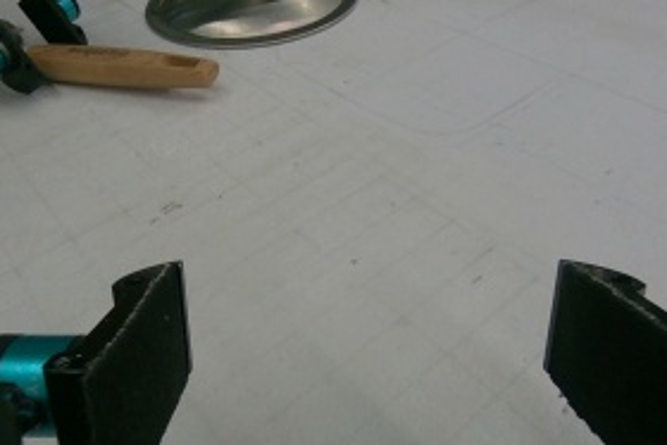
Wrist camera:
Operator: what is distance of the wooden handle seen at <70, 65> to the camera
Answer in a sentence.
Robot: The image puts the wooden handle seen at <70, 65> at a depth of 28.5 centimeters.
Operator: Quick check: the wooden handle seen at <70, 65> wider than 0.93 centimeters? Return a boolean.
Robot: true
